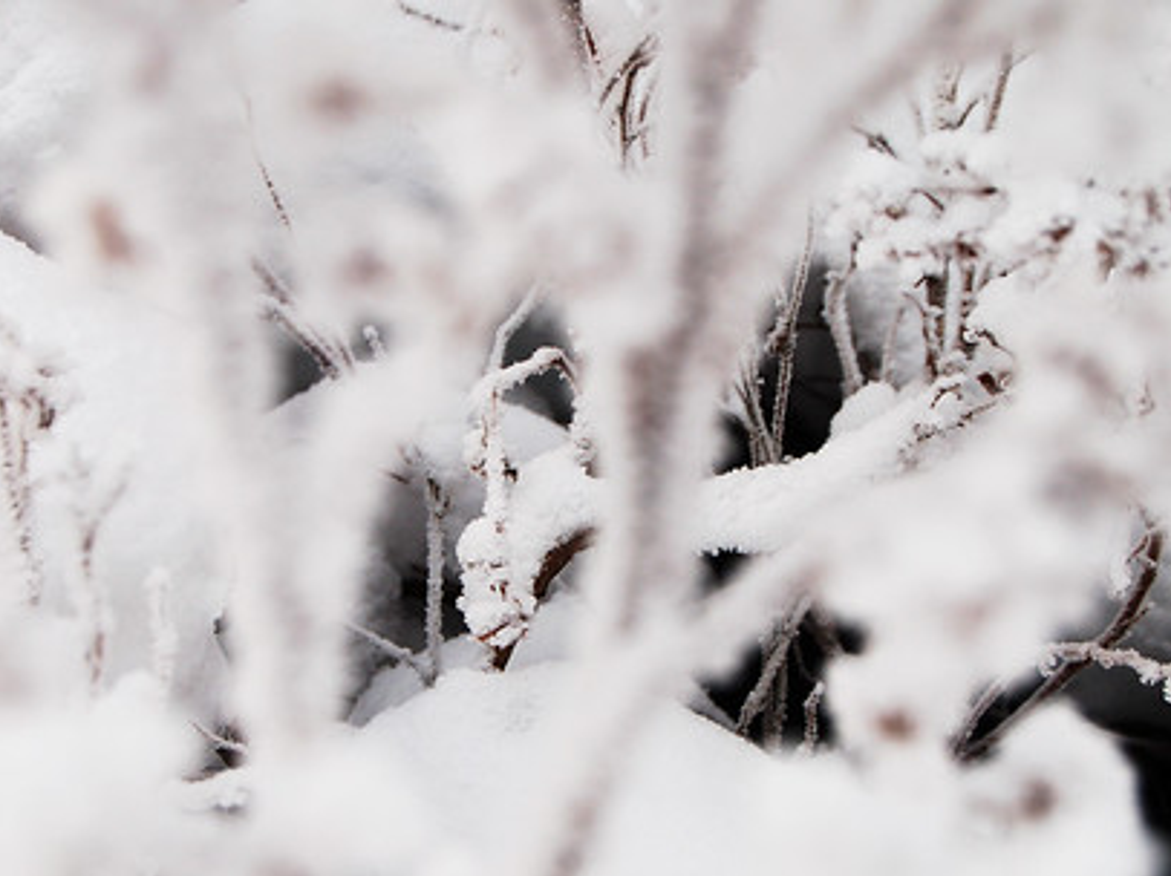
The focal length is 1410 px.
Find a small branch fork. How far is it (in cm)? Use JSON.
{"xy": [1068, 661], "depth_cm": 54.9}
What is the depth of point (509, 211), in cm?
23.3
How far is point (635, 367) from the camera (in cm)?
24.0
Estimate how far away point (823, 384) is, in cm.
71.8
